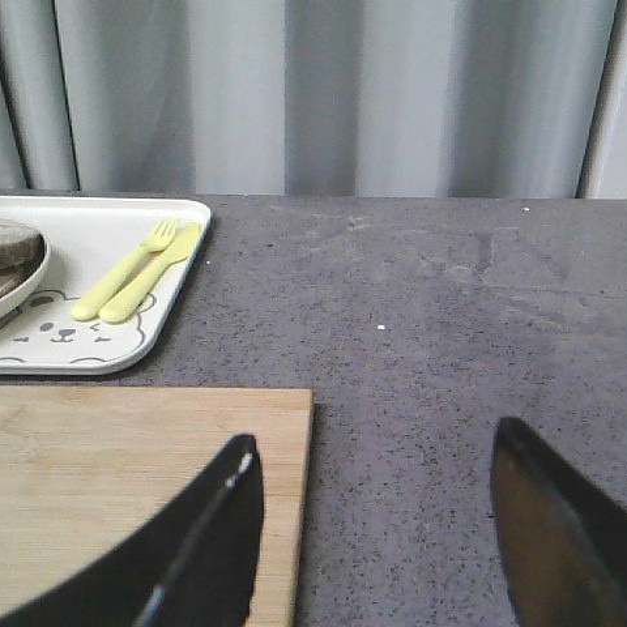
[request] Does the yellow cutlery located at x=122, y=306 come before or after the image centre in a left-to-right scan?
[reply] Before
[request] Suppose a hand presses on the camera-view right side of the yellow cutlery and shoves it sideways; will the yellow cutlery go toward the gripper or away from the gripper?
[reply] Away from the gripper
